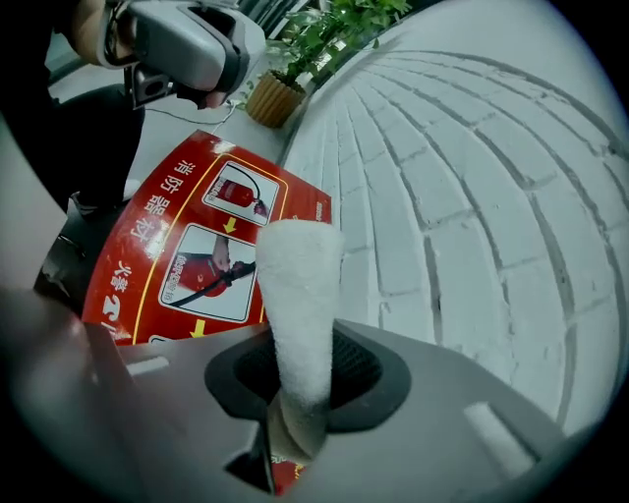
Kindly provide the distance between the white cloth near 298,294 and pixel 311,200.
1: 13.1 cm
2: 26.9 cm
1: 13.1 cm
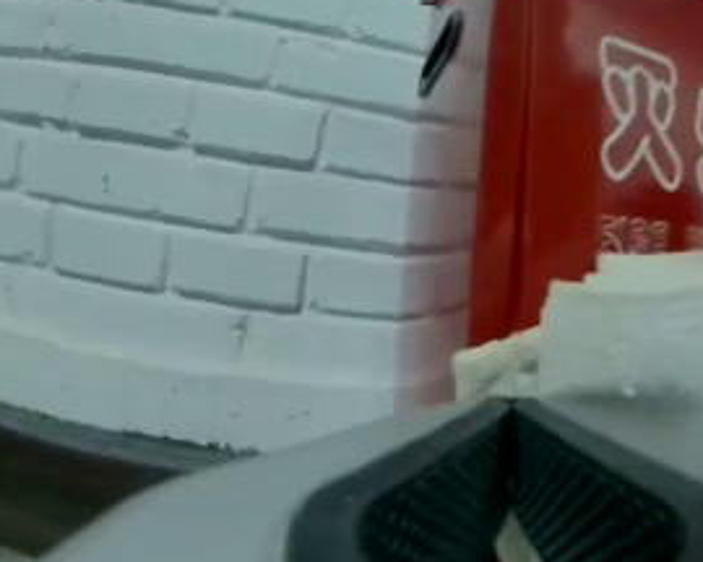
Kindly provide the distance between pixel 240,50 and the cloth near 683,331.
1: 21.6 cm
2: 39.1 cm
2: 39.1 cm
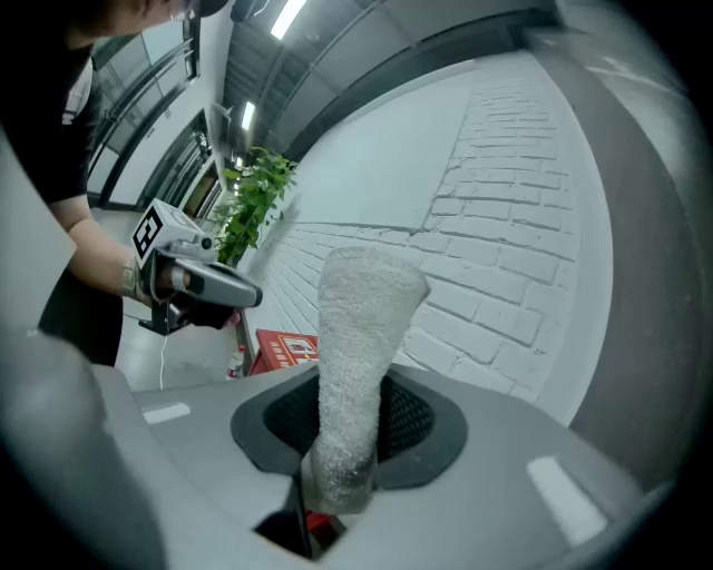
Kindly provide the distance between the cloth near 360,334 and pixel 431,216.
1: 31.8 cm
2: 48.0 cm
2: 48.0 cm
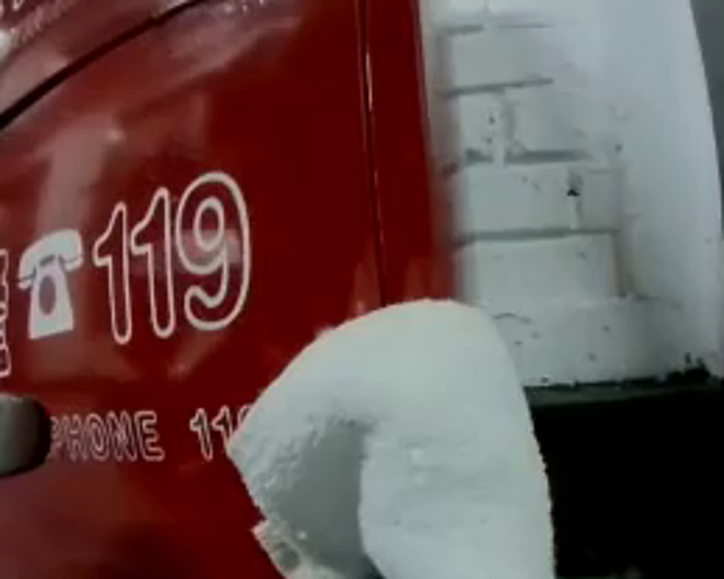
Kindly provide the distance between the white brick wall near 535,93 and pixel 680,118.
1: 12.6 cm
2: 59.1 cm
3: 127.9 cm
4: 27.3 cm
1: 12.6 cm
